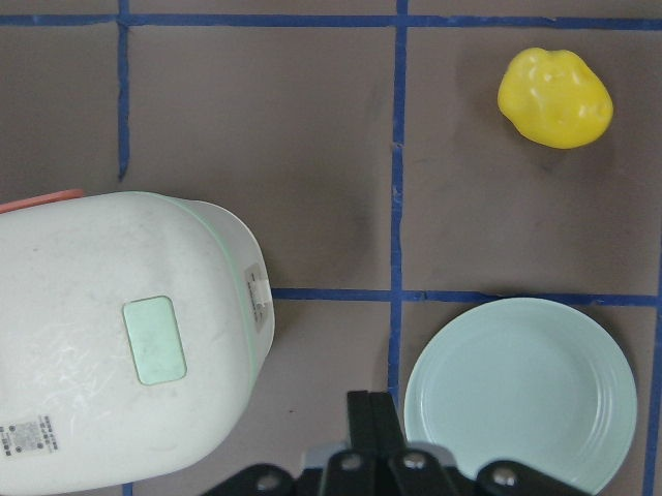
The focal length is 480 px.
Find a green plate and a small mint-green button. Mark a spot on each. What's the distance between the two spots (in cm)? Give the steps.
Green plate: at (522, 381), depth ≈ 43.3 cm
Small mint-green button: at (150, 320), depth ≈ 24.9 cm
Gap in the image plane ≈ 27.8 cm
Depth gap = 43.3 - 24.9 = 18.4 cm
Straight-line distance = sqrt(gap in the image plane^2 + depth gap^2) = sqrt(27.8^2 + 18.4^2) = 33.3 cm
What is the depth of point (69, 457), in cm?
25.5
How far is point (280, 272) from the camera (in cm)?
43.6
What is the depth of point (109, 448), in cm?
25.5
